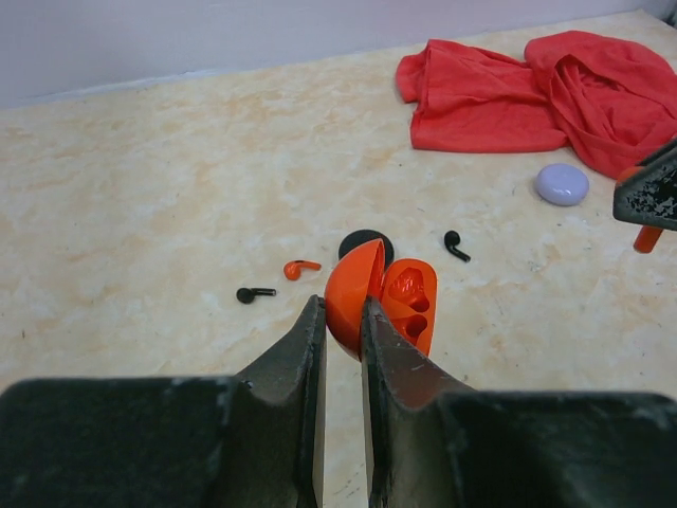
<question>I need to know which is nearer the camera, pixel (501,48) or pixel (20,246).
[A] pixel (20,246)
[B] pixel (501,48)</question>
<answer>[A] pixel (20,246)</answer>
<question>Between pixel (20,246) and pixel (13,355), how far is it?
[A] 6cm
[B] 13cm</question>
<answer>[B] 13cm</answer>
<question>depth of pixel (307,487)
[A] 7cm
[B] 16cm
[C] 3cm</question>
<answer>[A] 7cm</answer>
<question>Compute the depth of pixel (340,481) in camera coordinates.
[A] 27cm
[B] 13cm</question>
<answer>[A] 27cm</answer>
